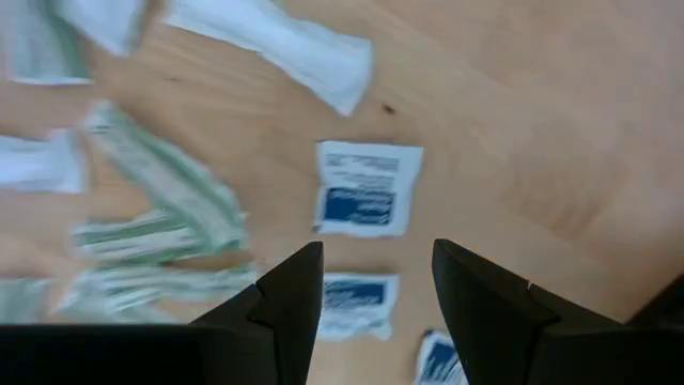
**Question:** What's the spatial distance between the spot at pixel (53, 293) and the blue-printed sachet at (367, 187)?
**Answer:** about 7.6 inches

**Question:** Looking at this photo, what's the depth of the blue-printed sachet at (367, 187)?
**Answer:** about 6.8 inches

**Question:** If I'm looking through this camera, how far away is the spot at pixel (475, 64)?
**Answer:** about 6.0 inches

